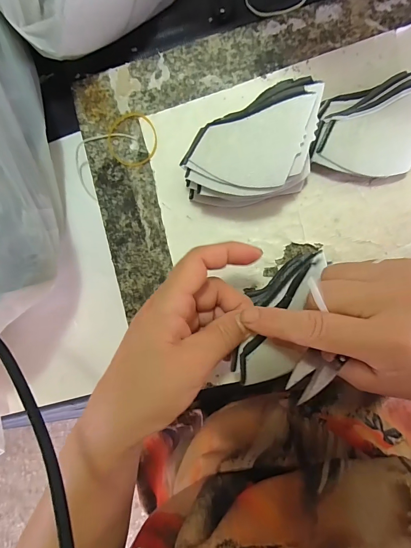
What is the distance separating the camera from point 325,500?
232mm

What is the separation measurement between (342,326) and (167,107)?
233 millimetres

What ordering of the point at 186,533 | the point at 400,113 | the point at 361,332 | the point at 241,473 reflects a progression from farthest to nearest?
the point at 241,473
the point at 400,113
the point at 186,533
the point at 361,332

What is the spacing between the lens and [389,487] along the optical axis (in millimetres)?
220

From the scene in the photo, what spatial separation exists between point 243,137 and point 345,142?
0.08m

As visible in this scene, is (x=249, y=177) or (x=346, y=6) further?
(x=346, y=6)

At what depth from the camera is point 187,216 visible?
0.29 meters

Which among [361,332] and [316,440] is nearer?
[361,332]

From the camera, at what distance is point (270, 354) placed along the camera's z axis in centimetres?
22.6

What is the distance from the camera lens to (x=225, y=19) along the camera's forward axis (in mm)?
301

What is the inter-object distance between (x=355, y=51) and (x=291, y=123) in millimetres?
105

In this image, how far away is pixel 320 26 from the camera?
26.9 centimetres

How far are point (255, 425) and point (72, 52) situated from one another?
37.5 cm

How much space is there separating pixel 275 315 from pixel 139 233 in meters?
0.15

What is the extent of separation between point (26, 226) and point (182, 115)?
16.0 cm

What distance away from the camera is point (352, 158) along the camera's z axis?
0.25m

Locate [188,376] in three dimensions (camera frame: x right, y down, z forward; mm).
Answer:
(-10, 62, 196)

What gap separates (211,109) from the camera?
0.28 m

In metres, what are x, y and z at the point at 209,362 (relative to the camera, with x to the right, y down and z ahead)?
(0.003, 0.056, 0.203)

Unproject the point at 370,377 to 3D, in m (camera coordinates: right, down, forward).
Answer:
(0.100, 0.063, 0.196)

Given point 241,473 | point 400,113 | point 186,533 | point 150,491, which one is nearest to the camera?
point 186,533

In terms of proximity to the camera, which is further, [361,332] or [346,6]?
[346,6]

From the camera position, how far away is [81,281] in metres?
0.33
